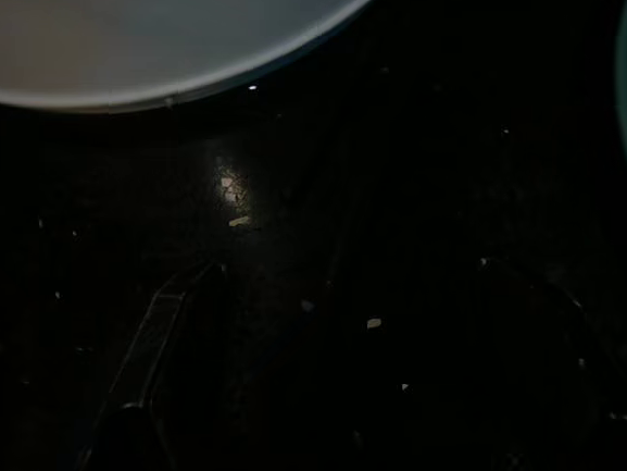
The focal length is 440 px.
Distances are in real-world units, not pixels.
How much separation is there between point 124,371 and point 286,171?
2.58 inches

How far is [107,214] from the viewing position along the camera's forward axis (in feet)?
0.386

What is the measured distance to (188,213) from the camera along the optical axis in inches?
4.59

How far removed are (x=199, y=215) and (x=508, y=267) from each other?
7.5cm

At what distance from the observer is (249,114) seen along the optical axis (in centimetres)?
11.9

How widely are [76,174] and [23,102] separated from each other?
0.021 metres

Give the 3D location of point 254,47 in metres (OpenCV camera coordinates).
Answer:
(-0.014, -0.045, 0.105)

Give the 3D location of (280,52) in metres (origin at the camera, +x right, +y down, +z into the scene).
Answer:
(-0.007, -0.042, 0.101)

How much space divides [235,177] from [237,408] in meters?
0.057

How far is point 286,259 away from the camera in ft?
0.353

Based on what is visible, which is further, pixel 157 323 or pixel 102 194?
pixel 102 194

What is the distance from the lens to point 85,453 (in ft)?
0.203

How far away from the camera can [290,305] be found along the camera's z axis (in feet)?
0.343

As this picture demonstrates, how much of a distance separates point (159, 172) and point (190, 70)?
1.13 inches

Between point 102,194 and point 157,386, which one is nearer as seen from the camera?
point 157,386

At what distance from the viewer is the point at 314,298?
10.5 centimetres

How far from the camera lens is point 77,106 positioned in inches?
4.15

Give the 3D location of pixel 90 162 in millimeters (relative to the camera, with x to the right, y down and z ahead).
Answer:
(-60, -20, 119)

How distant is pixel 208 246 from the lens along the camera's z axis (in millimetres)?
113

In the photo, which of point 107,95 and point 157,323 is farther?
point 107,95
